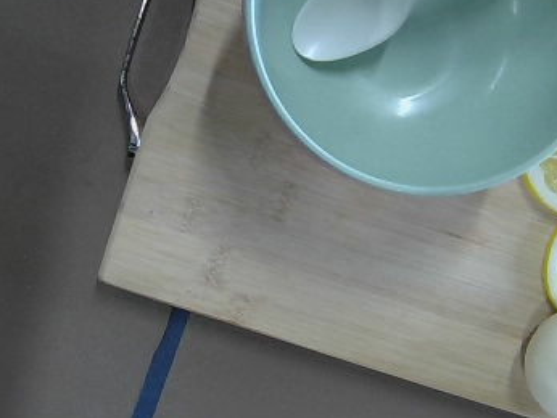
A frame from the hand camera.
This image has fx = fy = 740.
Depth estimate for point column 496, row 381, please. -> 366 millimeters
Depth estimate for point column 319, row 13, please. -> 309 millimeters
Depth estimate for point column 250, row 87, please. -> 336 millimeters
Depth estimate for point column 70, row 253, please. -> 342 millimeters
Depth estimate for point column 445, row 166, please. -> 296 millimeters
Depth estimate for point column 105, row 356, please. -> 348 millimeters
